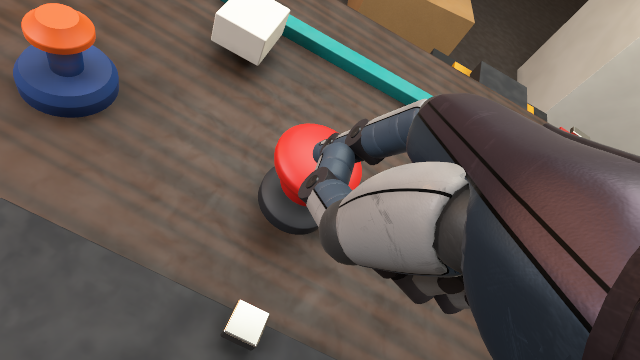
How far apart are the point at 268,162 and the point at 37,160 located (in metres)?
0.265

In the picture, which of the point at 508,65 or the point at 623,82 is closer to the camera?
the point at 623,82

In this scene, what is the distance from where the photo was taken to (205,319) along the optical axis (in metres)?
0.327

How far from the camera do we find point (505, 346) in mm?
60

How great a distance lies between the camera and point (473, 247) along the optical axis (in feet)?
0.217

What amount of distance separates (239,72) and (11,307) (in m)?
0.432

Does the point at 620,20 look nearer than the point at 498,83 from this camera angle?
No

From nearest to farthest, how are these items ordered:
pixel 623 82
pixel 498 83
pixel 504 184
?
pixel 504 184, pixel 498 83, pixel 623 82

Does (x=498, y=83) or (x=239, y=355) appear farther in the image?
(x=498, y=83)

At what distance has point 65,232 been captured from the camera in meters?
0.322

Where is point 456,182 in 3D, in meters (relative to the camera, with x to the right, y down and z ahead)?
(0.027, 0.000, 0.077)

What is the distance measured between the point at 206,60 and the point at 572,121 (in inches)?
85.04

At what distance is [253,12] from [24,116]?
0.327m

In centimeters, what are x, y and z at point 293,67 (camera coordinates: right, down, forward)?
(-4.5, -19.1, 66.7)

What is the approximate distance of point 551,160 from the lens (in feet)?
0.210

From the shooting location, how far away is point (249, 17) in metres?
0.575

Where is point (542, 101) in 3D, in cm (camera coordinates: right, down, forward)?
(125.3, -44.2, 221.3)

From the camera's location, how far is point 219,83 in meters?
0.588

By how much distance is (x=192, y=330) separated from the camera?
0.319 metres

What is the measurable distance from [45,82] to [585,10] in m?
2.731

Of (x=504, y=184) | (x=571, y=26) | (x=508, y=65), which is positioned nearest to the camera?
(x=504, y=184)

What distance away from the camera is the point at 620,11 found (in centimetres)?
195.0
